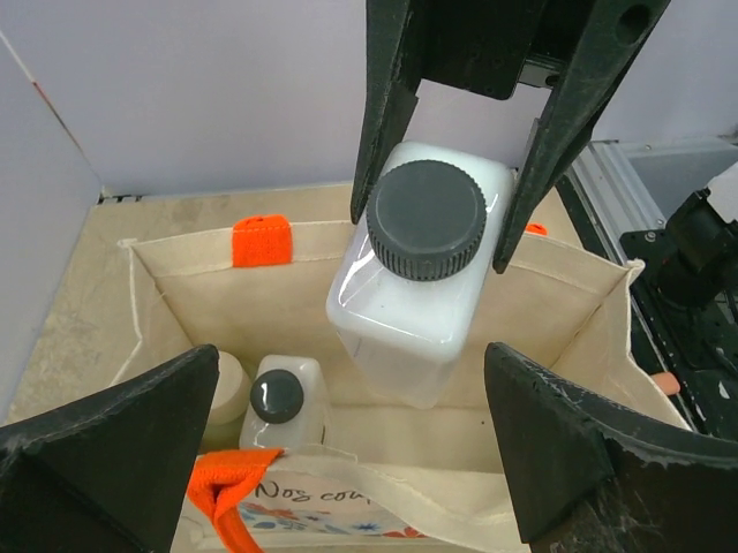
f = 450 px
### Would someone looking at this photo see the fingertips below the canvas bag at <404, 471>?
Nope.

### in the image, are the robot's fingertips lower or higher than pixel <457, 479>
The robot's fingertips are higher in the image.

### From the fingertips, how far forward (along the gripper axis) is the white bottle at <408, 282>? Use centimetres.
Estimated 0.9 centimetres.

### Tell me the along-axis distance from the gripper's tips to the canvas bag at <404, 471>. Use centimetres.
Still 1.1 centimetres.

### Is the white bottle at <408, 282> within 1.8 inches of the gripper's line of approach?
yep

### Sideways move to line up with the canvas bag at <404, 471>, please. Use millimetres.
Best guess: 25 millimetres to the right.

